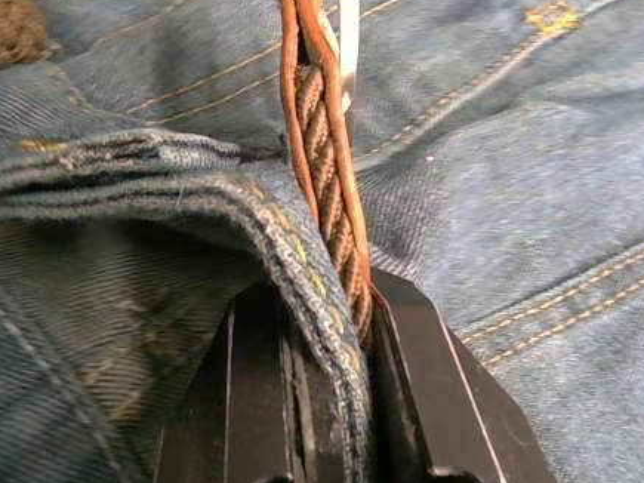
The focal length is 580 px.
less depth (the surface at x=314, y=298 vs the surface at x=99, y=302) ... the surface at x=314, y=298
viewer distance to the surface at x=116, y=457 ... 83 mm
the surface at x=169, y=159 observed depth ... 81 mm
the surface at x=307, y=411 distance from the surface at x=99, y=302 ... 42 mm
